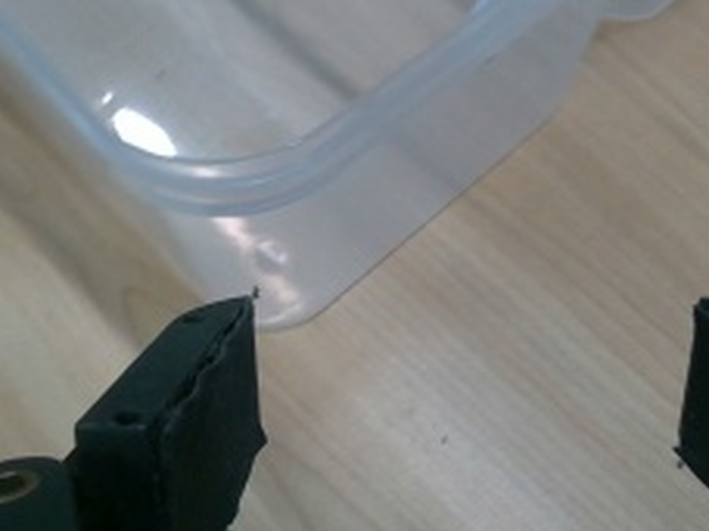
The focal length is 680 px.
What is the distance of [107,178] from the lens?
10.22 inches

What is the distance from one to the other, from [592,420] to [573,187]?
93 mm

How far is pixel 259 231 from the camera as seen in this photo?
25.0 centimetres

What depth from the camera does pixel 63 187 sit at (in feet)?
0.846

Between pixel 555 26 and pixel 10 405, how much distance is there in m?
0.214

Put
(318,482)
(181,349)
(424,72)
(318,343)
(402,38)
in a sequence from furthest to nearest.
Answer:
(402,38), (318,343), (318,482), (424,72), (181,349)

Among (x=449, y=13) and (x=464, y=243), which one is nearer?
(x=464, y=243)

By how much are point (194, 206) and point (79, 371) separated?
109 millimetres

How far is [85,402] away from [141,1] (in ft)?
0.557

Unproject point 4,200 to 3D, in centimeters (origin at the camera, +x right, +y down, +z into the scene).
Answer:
(-12.5, -2.3, 25.5)

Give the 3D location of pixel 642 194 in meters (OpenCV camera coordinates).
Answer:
(0.114, -0.028, 0.261)

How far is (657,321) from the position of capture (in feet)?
0.777

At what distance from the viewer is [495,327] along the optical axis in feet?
0.771

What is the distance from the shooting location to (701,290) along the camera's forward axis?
243 mm

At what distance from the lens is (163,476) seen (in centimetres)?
7.0

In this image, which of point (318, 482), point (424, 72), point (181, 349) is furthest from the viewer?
point (318, 482)

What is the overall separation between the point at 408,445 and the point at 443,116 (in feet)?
0.366

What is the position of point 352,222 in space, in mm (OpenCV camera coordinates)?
(0, -16, 252)

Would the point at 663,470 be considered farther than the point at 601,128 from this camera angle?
No

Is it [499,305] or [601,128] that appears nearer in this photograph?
[499,305]

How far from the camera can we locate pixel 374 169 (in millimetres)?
257

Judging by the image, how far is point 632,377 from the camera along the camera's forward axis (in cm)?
22.8

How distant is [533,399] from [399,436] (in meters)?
0.047
